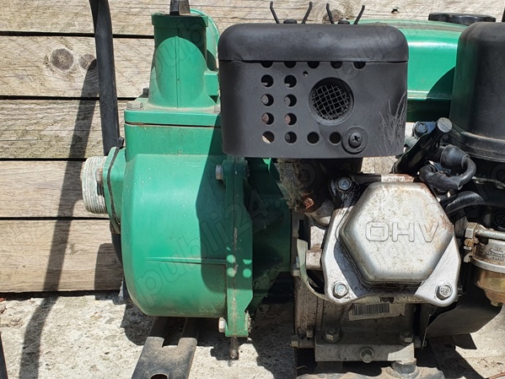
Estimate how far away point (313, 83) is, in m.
0.470
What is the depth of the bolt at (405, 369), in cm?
62.9
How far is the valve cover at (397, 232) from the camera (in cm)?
52.7
